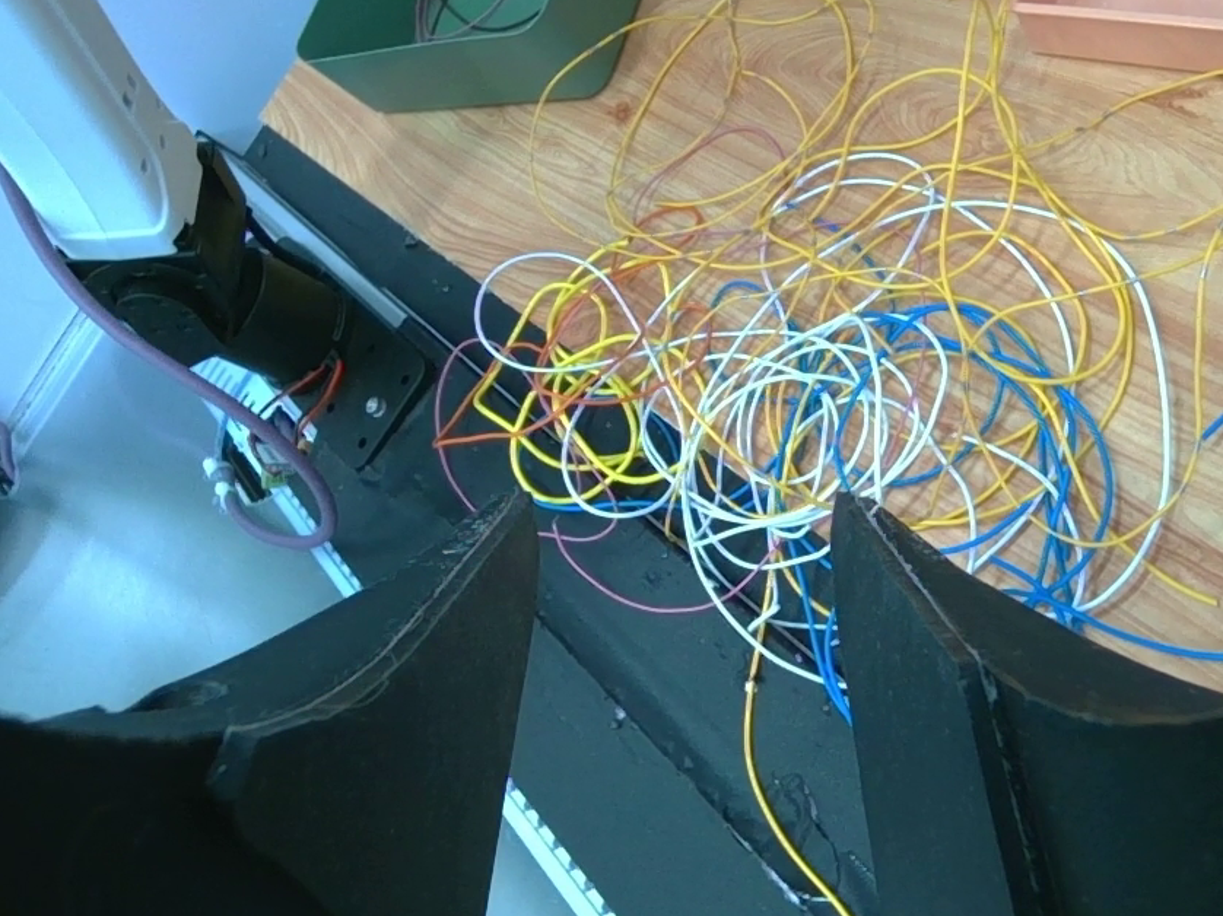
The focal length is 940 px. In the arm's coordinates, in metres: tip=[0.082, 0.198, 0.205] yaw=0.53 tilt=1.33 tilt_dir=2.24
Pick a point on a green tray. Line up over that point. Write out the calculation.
Green tray: at (574, 12)
Spot straight below the gripper: (991, 677)
Offset right in the picture ≈ -0.153 m
Offset up in the picture ≈ 0.331 m
Picture right, in the arm's axes = (cos(yaw), sin(yaw)) = (cos(0.53), sin(0.53)) = (0.863, 0.506)
Picture up, in the arm's axes = (-sin(yaw), cos(yaw)) = (-0.506, 0.863)
Move = offset right × picture right + offset up × picture up = -0.153 × (0.863, 0.506) + 0.331 × (-0.506, 0.863) = (-0.300, 0.208) m
New position = tip + move = (0.082, 0.198) + (-0.300, 0.208) = (-0.218, 0.406) m
Length of the move = √((-0.300)² + 0.208²) = 0.365 m
Lined up to begin with (within 0.02 m)? 0.365 ≥ 0.02, so no
